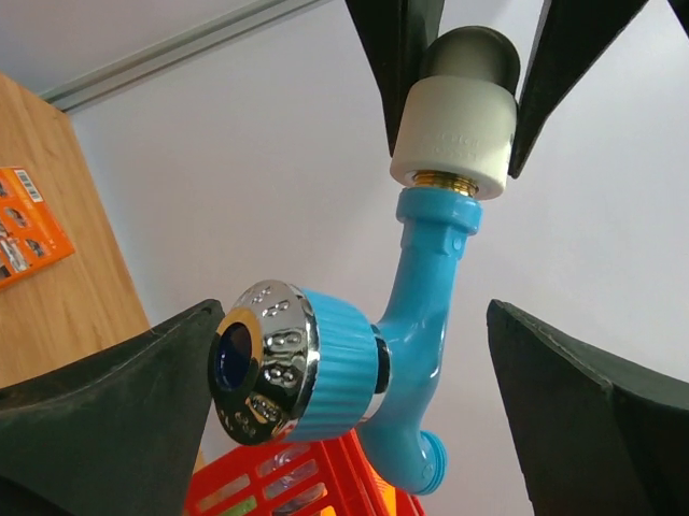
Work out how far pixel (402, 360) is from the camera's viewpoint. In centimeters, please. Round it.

Around 12 cm.

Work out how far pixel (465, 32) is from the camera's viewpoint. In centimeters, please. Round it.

Around 14 cm.

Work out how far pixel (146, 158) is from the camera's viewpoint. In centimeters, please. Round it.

Around 72 cm.

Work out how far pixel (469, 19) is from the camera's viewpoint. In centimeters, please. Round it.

Around 71 cm.

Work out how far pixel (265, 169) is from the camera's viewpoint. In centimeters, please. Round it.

Around 71 cm.

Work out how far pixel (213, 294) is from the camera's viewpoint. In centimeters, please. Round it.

Around 69 cm.

